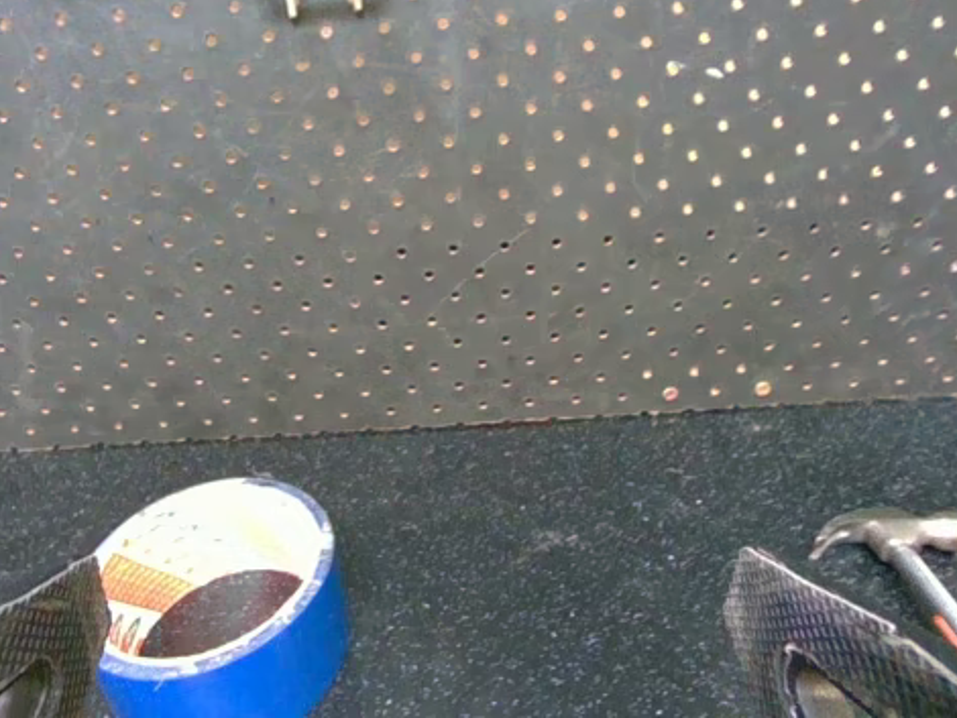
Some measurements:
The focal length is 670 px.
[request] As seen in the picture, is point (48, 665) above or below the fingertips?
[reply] Point (48, 665) appears below the fingertips in the picture.
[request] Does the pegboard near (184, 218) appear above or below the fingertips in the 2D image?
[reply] In the 2D image, the pegboard near (184, 218) is above the fingertips.
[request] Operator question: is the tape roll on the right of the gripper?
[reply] nope
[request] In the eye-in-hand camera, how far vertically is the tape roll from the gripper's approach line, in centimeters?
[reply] Move 13.8 cm down.
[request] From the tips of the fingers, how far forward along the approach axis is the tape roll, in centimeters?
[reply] 13.3 cm or so.
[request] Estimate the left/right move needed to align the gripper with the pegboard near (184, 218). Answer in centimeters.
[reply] Best guess: 12.0 cm to the left.
